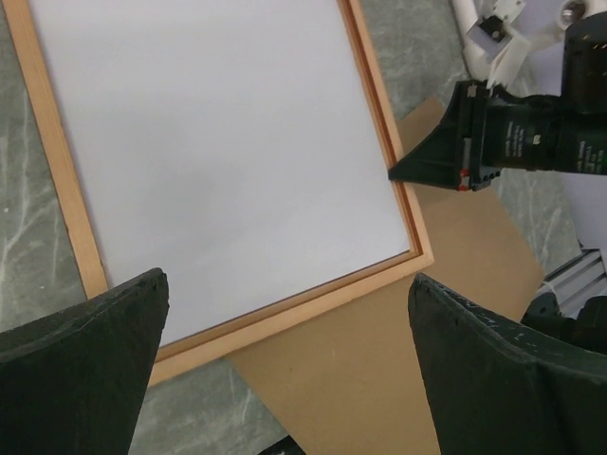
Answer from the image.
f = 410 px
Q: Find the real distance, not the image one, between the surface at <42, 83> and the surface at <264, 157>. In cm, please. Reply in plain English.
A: The segment joining the surface at <42, 83> and the surface at <264, 157> has a length of 18.2 cm.
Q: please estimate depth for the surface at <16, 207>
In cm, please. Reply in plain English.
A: Looking through the camera, the surface at <16, 207> is about 28.1 cm away.
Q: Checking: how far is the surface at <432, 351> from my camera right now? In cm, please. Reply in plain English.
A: From the lens, the surface at <432, 351> is about 12.1 cm away.
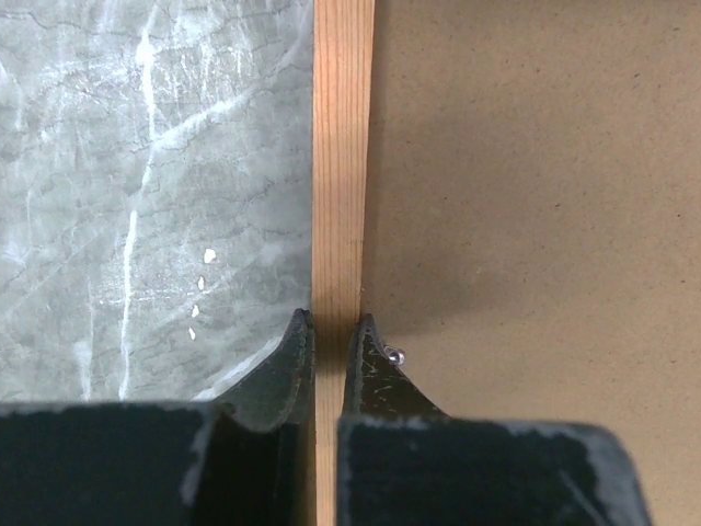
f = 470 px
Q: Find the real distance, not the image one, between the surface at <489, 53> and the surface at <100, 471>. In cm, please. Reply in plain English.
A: The segment joining the surface at <489, 53> and the surface at <100, 471> has a length of 13.1 cm.
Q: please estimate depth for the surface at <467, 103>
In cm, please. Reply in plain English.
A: Looking through the camera, the surface at <467, 103> is about 13.3 cm away.
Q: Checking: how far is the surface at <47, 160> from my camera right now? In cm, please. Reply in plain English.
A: From the lens, the surface at <47, 160> is about 13.2 cm away.
